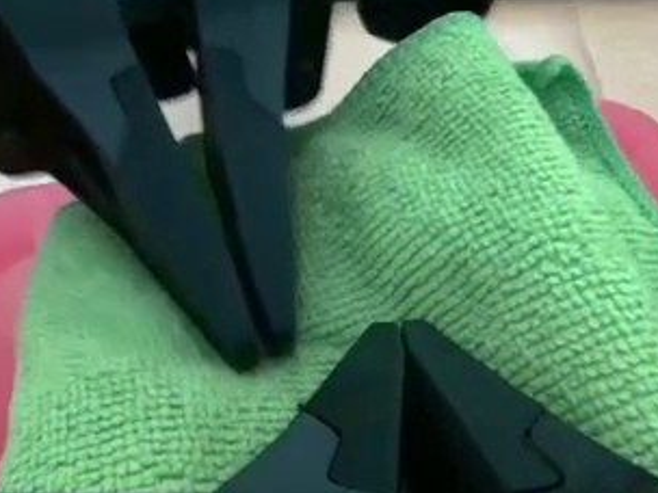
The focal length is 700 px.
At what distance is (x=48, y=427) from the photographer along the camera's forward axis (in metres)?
0.09

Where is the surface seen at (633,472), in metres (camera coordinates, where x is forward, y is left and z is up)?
(0.062, -0.027, -0.020)

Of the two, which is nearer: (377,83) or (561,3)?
(377,83)

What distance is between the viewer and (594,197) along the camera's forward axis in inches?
4.29

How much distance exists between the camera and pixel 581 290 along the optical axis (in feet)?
0.32

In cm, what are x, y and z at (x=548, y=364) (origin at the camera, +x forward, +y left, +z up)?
(9.5, -3.0, -1.6)

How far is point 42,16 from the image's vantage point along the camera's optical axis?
10.4 cm

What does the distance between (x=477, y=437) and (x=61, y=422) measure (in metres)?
0.06

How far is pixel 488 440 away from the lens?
6.8 centimetres

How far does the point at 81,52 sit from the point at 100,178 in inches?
0.75

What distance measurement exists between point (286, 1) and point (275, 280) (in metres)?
0.05

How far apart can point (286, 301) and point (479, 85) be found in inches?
2.00

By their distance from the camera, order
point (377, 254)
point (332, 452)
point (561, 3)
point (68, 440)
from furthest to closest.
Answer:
point (561, 3)
point (377, 254)
point (68, 440)
point (332, 452)

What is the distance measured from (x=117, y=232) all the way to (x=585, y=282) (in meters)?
0.07

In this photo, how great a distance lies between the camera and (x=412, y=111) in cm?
12.5

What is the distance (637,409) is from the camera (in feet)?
0.29

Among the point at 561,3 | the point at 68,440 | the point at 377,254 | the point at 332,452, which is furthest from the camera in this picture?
the point at 561,3

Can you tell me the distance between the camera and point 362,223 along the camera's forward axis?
117mm

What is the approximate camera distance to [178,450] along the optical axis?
0.09 metres

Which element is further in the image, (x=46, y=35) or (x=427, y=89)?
(x=427, y=89)

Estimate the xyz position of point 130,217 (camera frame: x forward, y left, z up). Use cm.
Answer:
(10.4, 2.9, 0.4)

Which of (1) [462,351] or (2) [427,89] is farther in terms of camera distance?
(2) [427,89]
